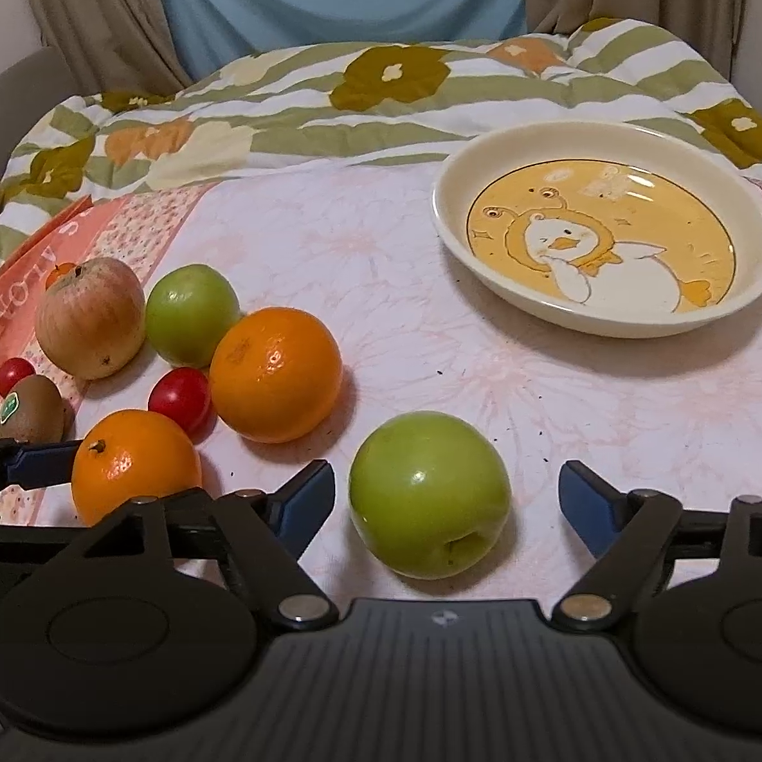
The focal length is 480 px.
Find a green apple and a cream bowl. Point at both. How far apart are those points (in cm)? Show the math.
Green apple: pixel (430, 489), depth: about 13.3 cm
Cream bowl: pixel (648, 152), depth: about 29.3 cm
Difference across the image: about 23.2 cm
Depth difference = 29.3 - 13.3 = 16.0 cm
Distance = sqrt(difference across the image^2 + depth difference^2) = sqrt(23.2^2 + 16.0^2) = 28.2 cm
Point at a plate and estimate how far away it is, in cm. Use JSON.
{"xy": [602, 227], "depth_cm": 26.6}
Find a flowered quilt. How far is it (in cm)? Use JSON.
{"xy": [326, 103], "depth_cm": 85.2}
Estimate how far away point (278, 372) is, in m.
0.176
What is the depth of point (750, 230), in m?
0.232
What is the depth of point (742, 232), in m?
0.239
